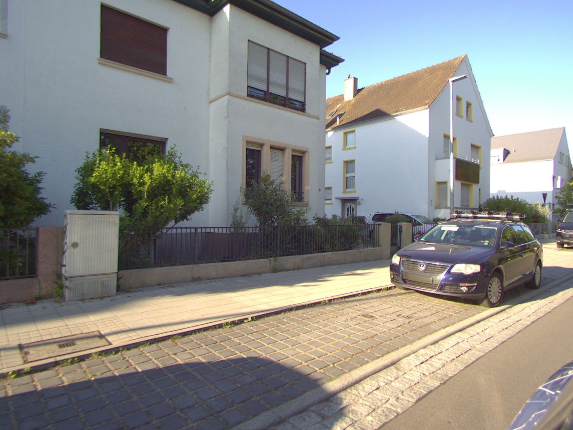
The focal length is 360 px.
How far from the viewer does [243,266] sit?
26.1ft

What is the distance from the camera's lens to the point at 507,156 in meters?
44.0

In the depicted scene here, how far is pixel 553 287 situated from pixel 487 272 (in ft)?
10.9

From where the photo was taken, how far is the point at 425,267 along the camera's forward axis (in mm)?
6316

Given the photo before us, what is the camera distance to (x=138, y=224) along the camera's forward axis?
6.47 m

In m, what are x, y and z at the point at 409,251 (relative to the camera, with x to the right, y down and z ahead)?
(2.26, 0.64, 6.75)

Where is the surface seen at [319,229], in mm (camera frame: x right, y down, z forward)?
(929, 406, 10224)

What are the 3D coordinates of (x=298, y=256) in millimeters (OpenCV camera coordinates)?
(284, 1011, 9174)

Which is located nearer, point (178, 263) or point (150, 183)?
point (150, 183)

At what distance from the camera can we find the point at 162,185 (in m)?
7.15

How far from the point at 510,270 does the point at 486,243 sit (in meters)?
0.63

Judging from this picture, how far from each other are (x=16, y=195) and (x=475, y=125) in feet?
88.0

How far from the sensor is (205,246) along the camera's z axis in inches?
345

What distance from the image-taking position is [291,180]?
11743mm

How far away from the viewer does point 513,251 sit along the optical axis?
6.77m

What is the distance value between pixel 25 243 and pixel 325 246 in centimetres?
707

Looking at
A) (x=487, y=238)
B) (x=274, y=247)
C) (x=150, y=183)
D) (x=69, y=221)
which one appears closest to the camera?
(x=69, y=221)

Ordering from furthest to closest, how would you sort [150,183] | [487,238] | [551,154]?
[551,154] > [487,238] > [150,183]

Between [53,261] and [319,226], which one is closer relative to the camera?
[53,261]

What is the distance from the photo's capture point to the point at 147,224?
21.6ft

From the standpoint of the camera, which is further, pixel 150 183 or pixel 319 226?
pixel 319 226

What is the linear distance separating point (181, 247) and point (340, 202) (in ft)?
54.8

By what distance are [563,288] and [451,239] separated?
9.62 feet
